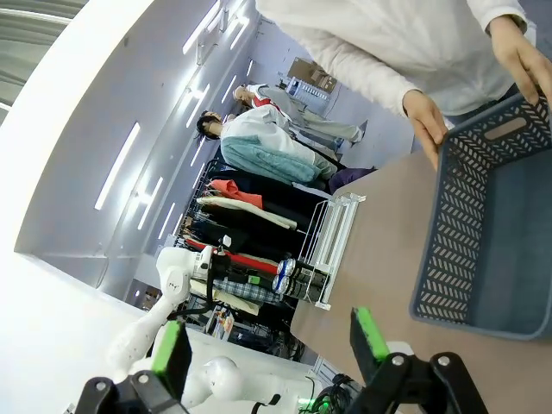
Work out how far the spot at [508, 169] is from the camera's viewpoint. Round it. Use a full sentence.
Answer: The range from the camera to the spot at [508, 169] is 43 centimeters.
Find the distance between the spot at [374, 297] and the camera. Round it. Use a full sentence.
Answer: Looking through the camera, the spot at [374, 297] is about 70 centimeters away.
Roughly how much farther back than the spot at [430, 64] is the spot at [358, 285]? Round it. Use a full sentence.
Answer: The extra depth of the spot at [358, 285] over the spot at [430, 64] is 24 centimeters.
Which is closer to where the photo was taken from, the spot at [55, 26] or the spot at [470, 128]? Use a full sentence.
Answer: Of the spot at [55, 26] and the spot at [470, 128], the one in front from the camera's view is the spot at [470, 128].
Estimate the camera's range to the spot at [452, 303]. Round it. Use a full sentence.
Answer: Looking through the camera, the spot at [452, 303] is about 41 centimeters away.
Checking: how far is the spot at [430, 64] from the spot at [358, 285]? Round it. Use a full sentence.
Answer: The spot at [430, 64] and the spot at [358, 285] are 57 centimeters apart.
